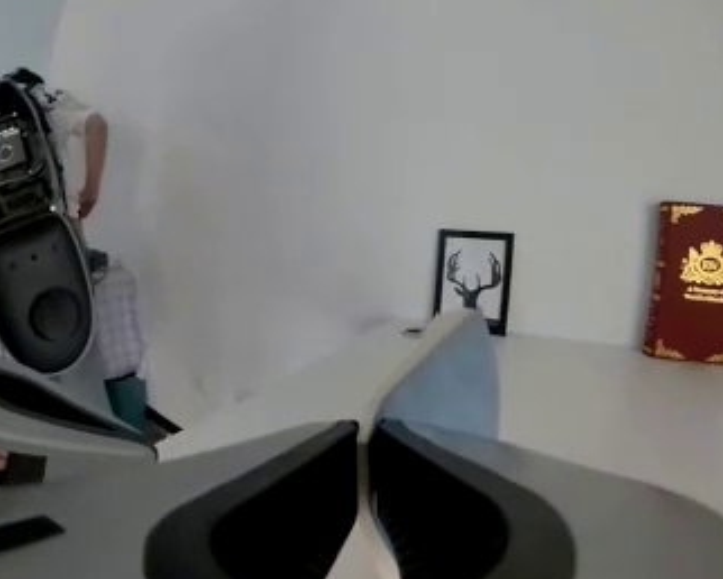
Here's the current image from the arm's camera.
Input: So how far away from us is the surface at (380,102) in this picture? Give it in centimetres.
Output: 68.9
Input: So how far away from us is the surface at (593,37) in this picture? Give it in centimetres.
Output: 45.3
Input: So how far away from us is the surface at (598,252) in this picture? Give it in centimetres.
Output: 53.1
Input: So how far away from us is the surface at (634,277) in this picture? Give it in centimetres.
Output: 50.4
